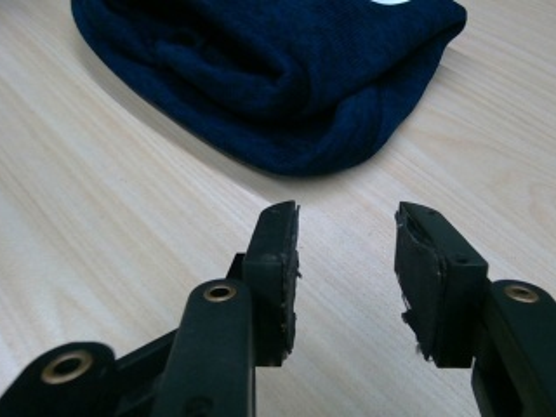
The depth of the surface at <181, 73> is 19.3 cm.
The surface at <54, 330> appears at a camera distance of 15.1 cm.
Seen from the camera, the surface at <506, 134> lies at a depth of 20.3 cm.
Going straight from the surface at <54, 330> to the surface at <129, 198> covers 6.2 cm.
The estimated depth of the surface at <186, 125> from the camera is 20.9 cm.
